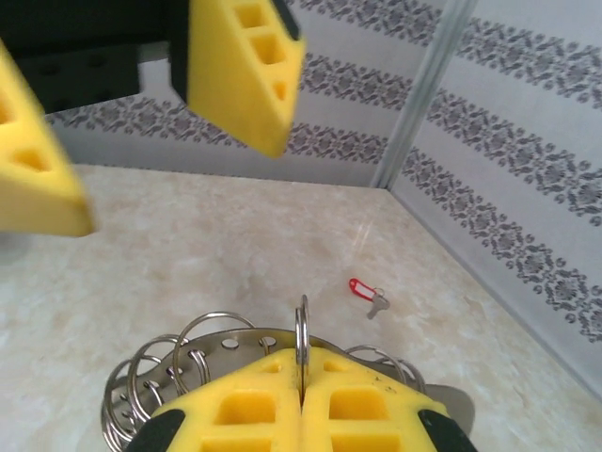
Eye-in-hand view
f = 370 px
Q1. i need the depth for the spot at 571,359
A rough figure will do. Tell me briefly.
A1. The spot at 571,359 sits about 21 in away.

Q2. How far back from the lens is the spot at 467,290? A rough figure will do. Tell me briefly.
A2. I'd estimate 24 in.

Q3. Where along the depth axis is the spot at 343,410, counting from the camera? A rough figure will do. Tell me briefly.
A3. The spot at 343,410 sits about 3 in away.

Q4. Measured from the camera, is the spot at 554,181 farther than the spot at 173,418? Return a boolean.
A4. True

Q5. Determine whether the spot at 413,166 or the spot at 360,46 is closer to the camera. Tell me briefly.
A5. The spot at 360,46 is closest.

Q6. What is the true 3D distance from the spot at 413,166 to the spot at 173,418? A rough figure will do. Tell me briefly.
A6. It comes to 33 in.

